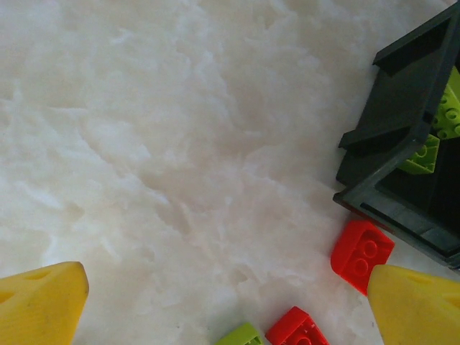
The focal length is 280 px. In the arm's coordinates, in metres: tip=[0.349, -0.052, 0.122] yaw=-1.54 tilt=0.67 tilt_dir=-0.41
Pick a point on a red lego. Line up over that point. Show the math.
Red lego: at (363, 247)
Where the gripper would land: (176, 245)
Offset right in the picture ≈ 0.137 m
Offset up in the picture ≈ -0.003 m
Picture right, in the arm's axes = (cos(yaw), sin(yaw)) = (cos(-1.54), sin(-1.54)) = (0.031, -1.000)
Picture up, in the arm's axes = (-sin(yaw), cos(yaw)) = (1.000, 0.031)
Move = offset right · picture right + offset up · picture up = 0.137 · (0.031, -1.000) + (-0.003) · (1.000, 0.031) = (0.001, -0.137) m
Goal = tip + move = (0.349, -0.052) + (0.001, -0.137) = (0.350, -0.189) m
Distance to move = √(0.001² + (-0.137)²) = 0.137 m
Lined up already (within 0.02 m)? 0.137 ≥ 0.02, so no
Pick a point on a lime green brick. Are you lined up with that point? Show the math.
Lime green brick: at (446, 123)
Where the gripper would land: (176, 245)
Offset right in the picture ≈ 0.239 m
Offset up in the picture ≈ 0.105 m
Picture right, in the arm's axes = (cos(yaw), sin(yaw)) = (cos(-1.54), sin(-1.54)) = (0.031, -1.000)
Picture up, in the arm's axes = (-sin(yaw), cos(yaw)) = (1.000, 0.031)
Move = offset right · picture right + offset up · picture up = 0.239 · (0.031, -1.000) + 0.105 · (1.000, 0.031) = (0.112, -0.236) m
Goal = tip + move = (0.349, -0.052) + (0.112, -0.236) = (0.461, -0.288) m
Distance to move = √(0.112² + (-0.236)²) = 0.261 m
Lined up (within 0.02 m)? 0.261 ≥ 0.02, so no
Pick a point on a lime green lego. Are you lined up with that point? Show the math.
Lime green lego: at (422, 163)
Where the gripper would land: (176, 245)
Offset right in the picture ≈ 0.204 m
Offset up in the picture ≈ 0.066 m
Picture right, in the arm's axes = (cos(yaw), sin(yaw)) = (cos(-1.54), sin(-1.54)) = (0.031, -1.000)
Picture up, in the arm's axes = (-sin(yaw), cos(yaw)) = (1.000, 0.031)
Move = offset right · picture right + offset up · picture up = 0.204 · (0.031, -1.000) + 0.066 · (1.000, 0.031) = (0.072, -0.202) m
Goal = tip + move = (0.349, -0.052) + (0.072, -0.202) = (0.421, -0.254) m
Distance to move = √(0.072² + (-0.202)²) = 0.214 m
Lined up (within 0.02 m)? 0.214 ≥ 0.02, so no
